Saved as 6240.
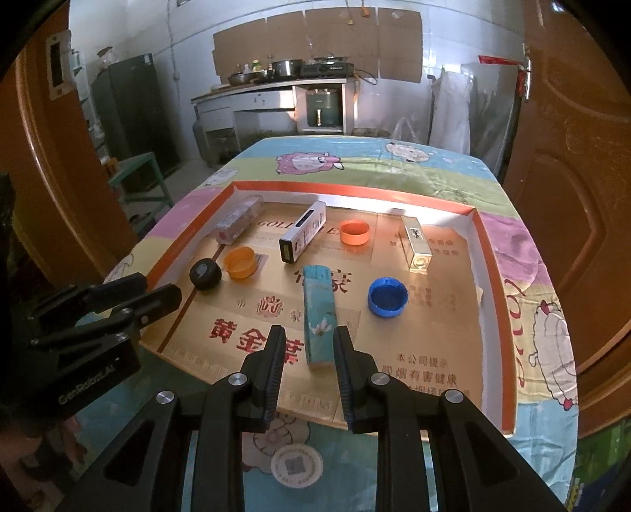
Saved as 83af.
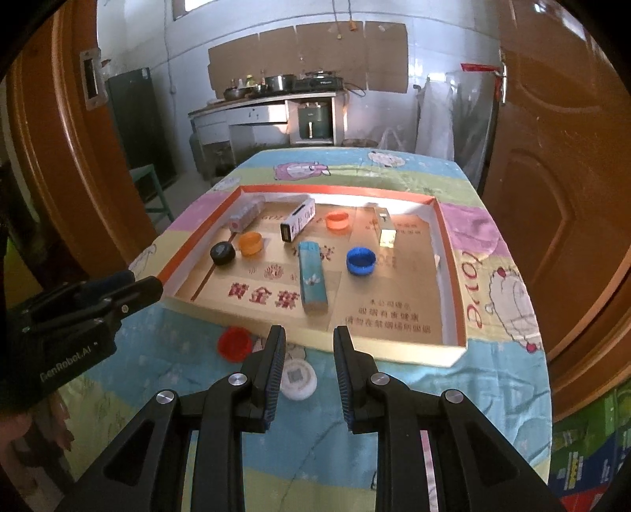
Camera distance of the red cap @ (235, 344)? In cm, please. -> roughly 19.4 cm
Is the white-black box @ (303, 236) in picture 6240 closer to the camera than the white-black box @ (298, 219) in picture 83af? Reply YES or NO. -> YES
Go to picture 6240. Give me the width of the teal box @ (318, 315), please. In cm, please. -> roughly 2.2 cm
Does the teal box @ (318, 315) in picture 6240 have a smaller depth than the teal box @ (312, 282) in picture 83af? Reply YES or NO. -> YES
